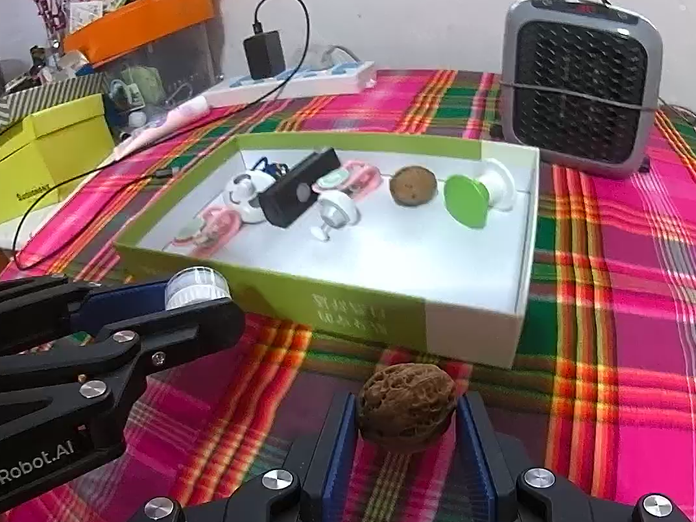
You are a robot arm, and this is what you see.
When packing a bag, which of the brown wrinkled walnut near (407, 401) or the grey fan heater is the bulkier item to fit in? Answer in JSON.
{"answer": "the grey fan heater"}

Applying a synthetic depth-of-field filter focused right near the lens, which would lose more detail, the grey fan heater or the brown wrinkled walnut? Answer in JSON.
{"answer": "the grey fan heater"}

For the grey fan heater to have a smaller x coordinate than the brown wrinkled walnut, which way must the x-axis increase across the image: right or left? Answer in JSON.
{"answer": "left"}

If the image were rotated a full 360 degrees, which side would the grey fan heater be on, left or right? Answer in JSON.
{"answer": "right"}

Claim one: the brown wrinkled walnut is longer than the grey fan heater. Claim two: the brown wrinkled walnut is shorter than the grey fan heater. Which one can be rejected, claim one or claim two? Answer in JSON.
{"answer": "claim one"}

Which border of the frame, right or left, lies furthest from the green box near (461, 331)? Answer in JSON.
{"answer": "left"}

